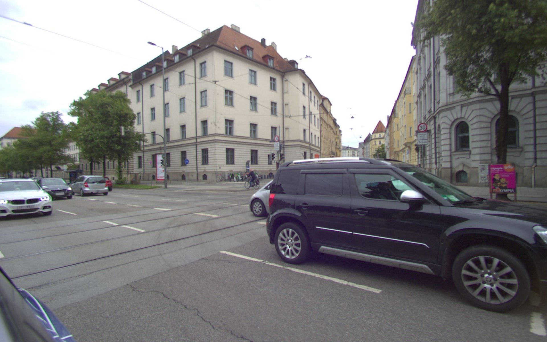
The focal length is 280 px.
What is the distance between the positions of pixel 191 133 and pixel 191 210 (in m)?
32.2

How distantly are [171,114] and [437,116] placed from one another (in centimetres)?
3790

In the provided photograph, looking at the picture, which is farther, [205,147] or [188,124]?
[188,124]

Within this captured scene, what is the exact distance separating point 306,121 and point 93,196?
1576 inches

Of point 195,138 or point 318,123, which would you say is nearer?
point 195,138

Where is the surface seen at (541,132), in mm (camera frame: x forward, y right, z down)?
(17621, 16871, -2241)

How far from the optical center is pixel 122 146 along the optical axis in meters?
37.7

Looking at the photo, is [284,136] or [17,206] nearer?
[17,206]

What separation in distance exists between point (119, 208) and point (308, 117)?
148ft

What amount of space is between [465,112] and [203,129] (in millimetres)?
31551

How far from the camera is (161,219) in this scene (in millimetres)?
10067

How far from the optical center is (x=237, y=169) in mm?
42055

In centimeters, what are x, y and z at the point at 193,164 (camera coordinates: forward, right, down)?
(4262, -1143, -74)

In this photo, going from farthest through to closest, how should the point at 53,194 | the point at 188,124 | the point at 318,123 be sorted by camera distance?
the point at 318,123 → the point at 188,124 → the point at 53,194

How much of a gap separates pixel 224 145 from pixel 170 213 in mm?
29276

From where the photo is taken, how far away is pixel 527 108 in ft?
60.0

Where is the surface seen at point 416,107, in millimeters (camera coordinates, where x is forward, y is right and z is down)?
(40269, 20844, -8599)

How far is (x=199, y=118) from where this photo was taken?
4144cm

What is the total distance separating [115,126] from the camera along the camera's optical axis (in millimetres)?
36691

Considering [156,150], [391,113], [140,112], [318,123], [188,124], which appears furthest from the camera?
[391,113]

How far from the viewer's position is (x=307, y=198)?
437 cm

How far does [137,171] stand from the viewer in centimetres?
5505

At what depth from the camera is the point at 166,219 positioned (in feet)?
32.8
